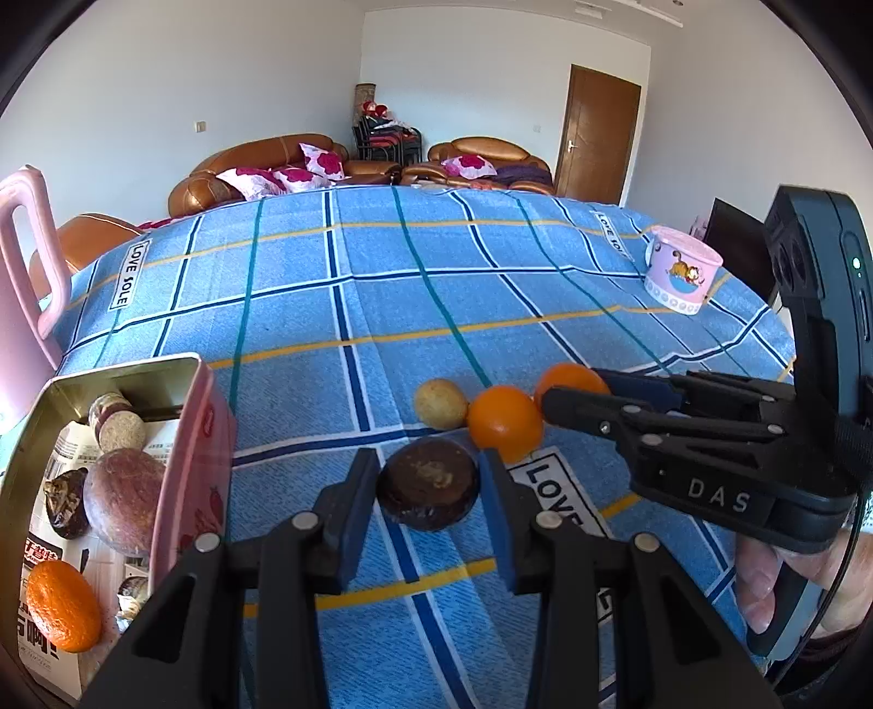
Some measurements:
**How far from the camera would you say the dark brown fruit @ (428, 486) is?
A: 0.060 m
B: 0.109 m
C: 0.200 m**
B

**Width of the dark brown fruit @ (428, 486) please.
A: 0.062 m
B: 0.112 m
C: 0.035 m**
C

**I want the one farther from the camera, the small yellow-green fruit @ (440, 404) or the pink cartoon tub.
A: the small yellow-green fruit
B: the pink cartoon tub**
B

